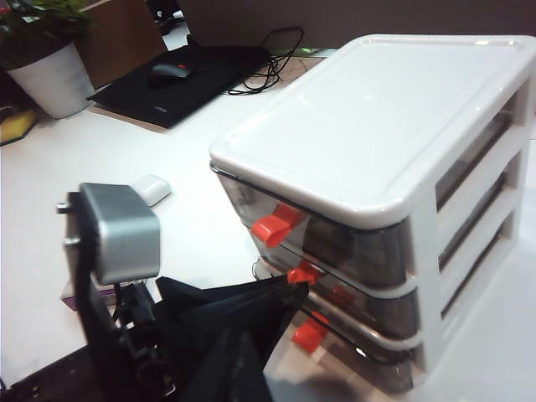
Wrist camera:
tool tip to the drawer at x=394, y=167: 111 mm
